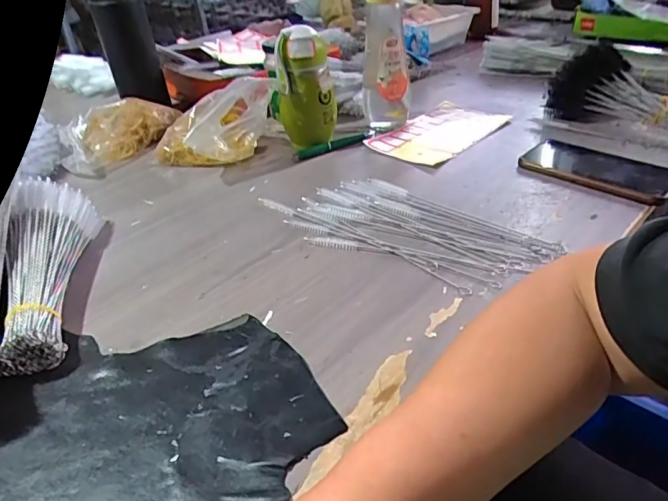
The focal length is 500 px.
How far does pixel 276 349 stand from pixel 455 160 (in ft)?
1.198

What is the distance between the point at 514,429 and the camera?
0.264 meters

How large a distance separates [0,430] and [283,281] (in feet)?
0.799

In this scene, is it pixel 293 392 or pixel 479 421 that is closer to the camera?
pixel 479 421

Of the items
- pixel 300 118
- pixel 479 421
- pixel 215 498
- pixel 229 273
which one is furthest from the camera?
pixel 300 118

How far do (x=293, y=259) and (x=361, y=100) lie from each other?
0.342 m

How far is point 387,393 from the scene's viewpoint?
35.6cm

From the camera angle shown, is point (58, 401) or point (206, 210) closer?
point (58, 401)

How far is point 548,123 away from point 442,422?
570 millimetres

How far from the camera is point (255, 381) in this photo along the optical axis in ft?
1.217

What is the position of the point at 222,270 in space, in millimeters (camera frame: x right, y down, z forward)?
(-109, 19, 487)

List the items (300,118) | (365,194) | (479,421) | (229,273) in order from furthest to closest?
(300,118)
(365,194)
(229,273)
(479,421)

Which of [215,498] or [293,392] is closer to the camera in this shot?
[215,498]

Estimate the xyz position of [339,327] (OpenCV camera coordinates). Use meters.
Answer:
(0.005, 0.064, 0.415)

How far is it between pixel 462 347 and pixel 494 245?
0.213m

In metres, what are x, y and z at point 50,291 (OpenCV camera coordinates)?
(-0.246, 0.035, 0.433)

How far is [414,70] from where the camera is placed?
883 mm

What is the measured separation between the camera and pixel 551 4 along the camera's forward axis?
3.673ft

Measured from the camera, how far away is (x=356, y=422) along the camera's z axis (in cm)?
33.8

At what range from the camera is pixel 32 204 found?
19.65 inches

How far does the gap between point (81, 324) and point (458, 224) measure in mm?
370

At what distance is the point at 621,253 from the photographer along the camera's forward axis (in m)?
0.297

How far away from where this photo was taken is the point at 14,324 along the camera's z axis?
1.258 ft
